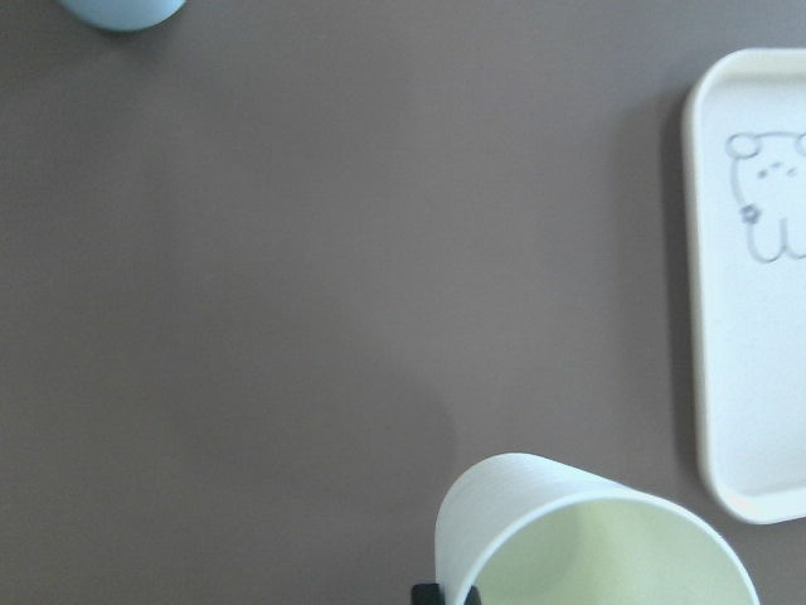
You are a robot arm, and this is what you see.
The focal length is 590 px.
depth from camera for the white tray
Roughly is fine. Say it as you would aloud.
Eleven inches.

